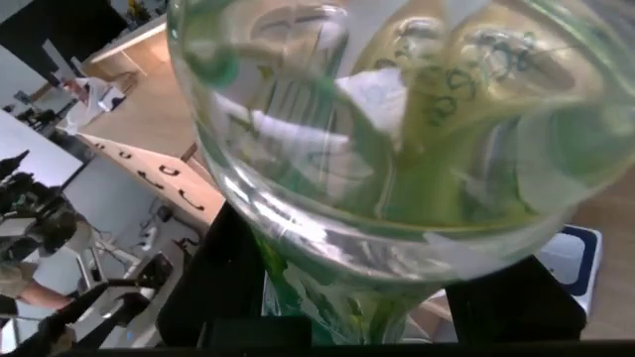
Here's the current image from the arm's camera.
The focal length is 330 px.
How far apart, point to point, are the surface at (x=579, y=233) and the surface at (x=558, y=265) in cm?

approximately 8 cm

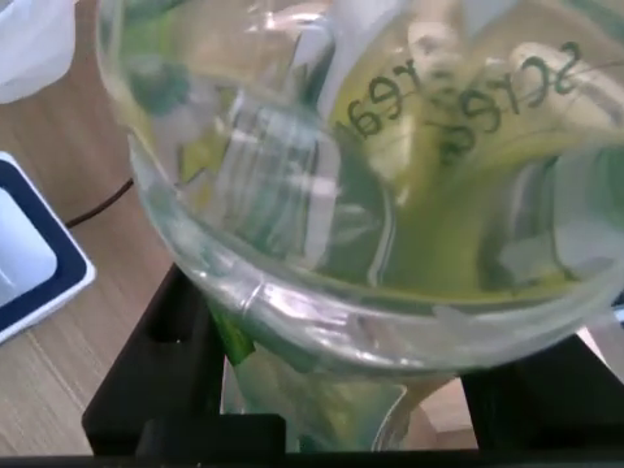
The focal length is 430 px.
How far apart, point to point, are the surface at (x=144, y=239) and the surface at (x=16, y=155) in cm?

approximately 11 cm

